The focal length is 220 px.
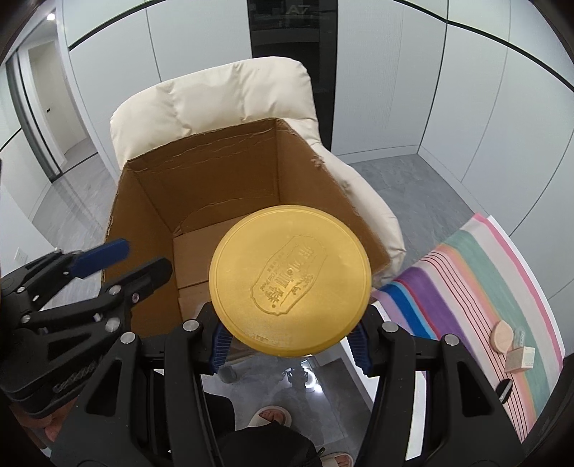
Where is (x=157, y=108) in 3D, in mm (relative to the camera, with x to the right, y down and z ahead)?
(-308, -278, 402)

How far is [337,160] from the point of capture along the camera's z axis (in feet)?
1.47

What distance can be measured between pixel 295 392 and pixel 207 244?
567 mm

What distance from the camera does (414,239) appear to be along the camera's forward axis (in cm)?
94.1

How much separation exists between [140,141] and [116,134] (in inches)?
2.91

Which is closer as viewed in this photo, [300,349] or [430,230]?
[300,349]

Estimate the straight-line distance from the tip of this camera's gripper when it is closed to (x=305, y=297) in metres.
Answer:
0.06

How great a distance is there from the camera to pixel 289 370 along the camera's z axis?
63.3 centimetres

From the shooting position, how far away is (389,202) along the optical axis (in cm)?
109.1

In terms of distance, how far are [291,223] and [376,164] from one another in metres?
1.39

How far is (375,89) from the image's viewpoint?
0.93 meters

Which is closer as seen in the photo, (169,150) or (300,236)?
(300,236)

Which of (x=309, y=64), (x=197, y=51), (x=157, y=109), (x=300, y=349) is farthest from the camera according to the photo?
(x=309, y=64)

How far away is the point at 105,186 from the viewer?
1.35m

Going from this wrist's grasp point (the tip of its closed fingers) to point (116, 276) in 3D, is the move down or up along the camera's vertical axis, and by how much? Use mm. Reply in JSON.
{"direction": "down", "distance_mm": 21}

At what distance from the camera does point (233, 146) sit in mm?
361

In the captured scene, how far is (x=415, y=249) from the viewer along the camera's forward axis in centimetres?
90.6

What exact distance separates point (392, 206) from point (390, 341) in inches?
44.97

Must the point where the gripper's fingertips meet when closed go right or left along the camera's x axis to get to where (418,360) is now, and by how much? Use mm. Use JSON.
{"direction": "right", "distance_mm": 47}

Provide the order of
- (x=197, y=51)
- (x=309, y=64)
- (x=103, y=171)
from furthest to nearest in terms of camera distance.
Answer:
(x=103, y=171), (x=309, y=64), (x=197, y=51)

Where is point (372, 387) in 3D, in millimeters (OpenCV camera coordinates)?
(121, 232, 239)

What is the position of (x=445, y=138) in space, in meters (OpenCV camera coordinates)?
(1.017, -0.570, 1.081)

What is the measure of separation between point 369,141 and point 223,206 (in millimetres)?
1081

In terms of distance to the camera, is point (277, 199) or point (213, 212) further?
point (277, 199)

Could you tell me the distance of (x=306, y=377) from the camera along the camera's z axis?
61.5cm

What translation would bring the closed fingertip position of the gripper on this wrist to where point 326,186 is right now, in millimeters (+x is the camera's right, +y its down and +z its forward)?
(46, -84, 132)

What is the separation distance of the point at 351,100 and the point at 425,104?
1.955 feet
